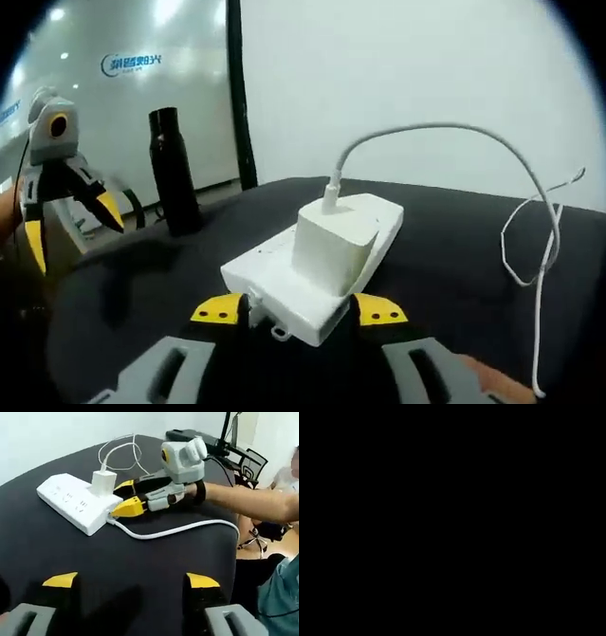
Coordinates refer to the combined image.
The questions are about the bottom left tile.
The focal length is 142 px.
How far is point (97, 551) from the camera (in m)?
0.22
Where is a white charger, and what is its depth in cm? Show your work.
Location: (104, 482)
Endpoints: (91, 481), (115, 485)
Apparent span = sqrt((115 - 91)^2 + (485 - 481)^2) = 24 px
Real span: about 4.7 cm
Depth = focal length * real span / apparent span = 142 * 4.7 / 24 = 27.8 cm
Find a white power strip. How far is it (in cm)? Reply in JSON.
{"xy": [75, 502], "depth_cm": 25.7}
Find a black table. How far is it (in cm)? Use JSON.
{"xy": [46, 553], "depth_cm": 20.3}
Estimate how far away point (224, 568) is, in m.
0.20
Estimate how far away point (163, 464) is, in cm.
26.6
